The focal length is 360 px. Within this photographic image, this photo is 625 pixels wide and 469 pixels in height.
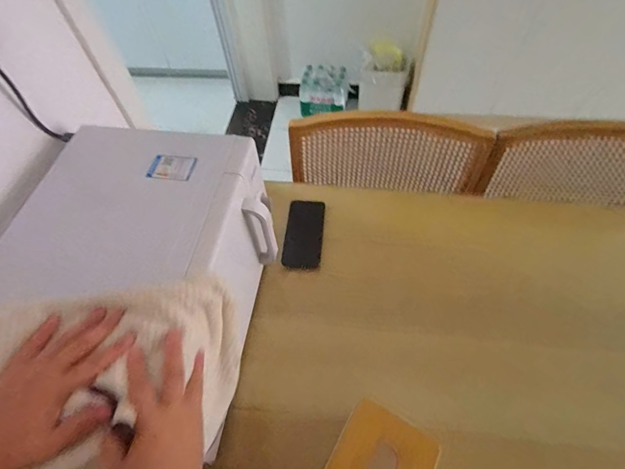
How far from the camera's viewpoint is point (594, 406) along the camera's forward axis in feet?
1.914

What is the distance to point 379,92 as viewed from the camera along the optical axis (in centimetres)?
203.0

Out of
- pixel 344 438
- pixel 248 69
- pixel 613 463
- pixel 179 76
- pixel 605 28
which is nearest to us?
pixel 344 438

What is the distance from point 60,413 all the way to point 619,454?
719mm

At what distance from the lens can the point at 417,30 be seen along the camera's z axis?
6.010 ft

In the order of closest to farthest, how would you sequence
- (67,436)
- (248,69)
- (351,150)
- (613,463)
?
(67,436) < (613,463) < (351,150) < (248,69)

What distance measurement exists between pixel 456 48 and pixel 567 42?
23.25 inches

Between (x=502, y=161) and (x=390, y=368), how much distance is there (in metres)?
0.586

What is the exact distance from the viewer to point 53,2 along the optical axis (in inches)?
22.66

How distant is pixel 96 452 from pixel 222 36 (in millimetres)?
2314

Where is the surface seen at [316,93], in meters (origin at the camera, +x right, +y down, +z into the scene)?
(0.020, -0.821, 2.093)

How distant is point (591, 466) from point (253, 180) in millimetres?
672

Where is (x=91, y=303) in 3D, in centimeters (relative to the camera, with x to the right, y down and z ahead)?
(-24.6, 7.7, 39.4)

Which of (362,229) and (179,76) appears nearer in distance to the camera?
(362,229)

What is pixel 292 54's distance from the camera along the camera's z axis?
209.1 centimetres

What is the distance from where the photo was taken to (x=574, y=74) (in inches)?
74.42

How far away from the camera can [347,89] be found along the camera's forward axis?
82.51 inches

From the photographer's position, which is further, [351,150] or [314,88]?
[314,88]

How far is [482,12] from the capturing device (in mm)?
1639

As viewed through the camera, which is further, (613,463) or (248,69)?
(248,69)

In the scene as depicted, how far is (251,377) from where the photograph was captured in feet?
2.268

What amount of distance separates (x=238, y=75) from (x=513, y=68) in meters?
1.539

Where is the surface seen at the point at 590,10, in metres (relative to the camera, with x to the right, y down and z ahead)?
(1.334, -1.073, 1.749)
